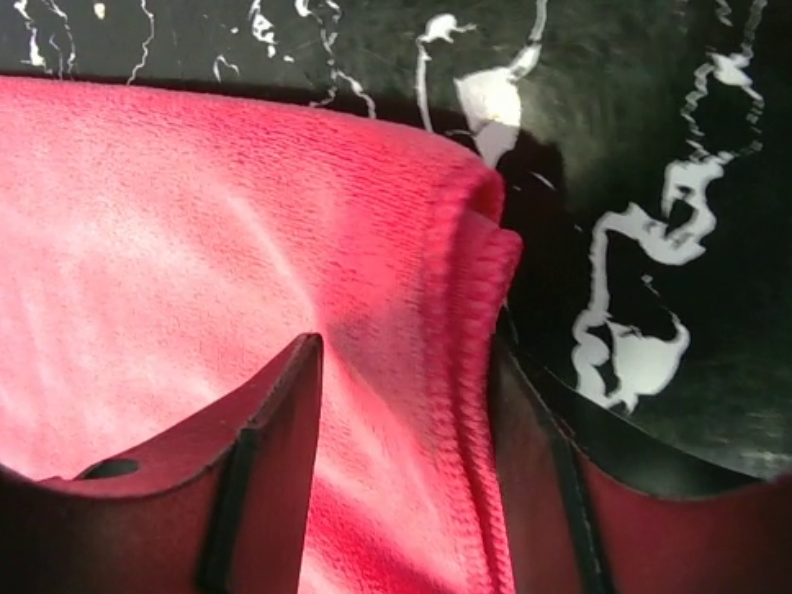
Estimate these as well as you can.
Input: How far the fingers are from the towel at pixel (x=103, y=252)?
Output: 9.8 centimetres
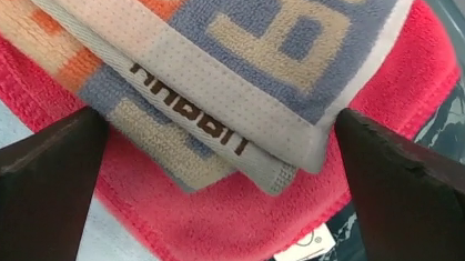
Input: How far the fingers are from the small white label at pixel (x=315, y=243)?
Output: 14.9 centimetres
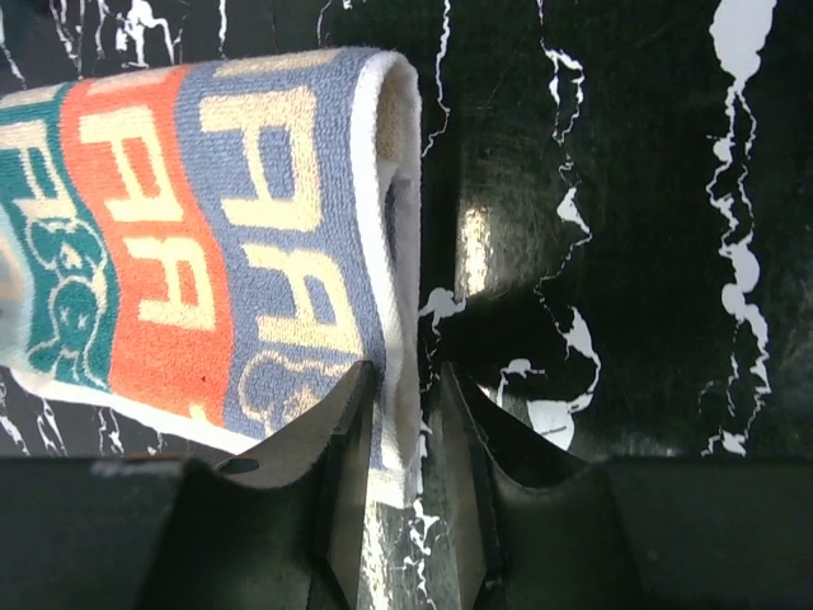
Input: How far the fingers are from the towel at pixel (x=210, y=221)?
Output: 7.8 centimetres
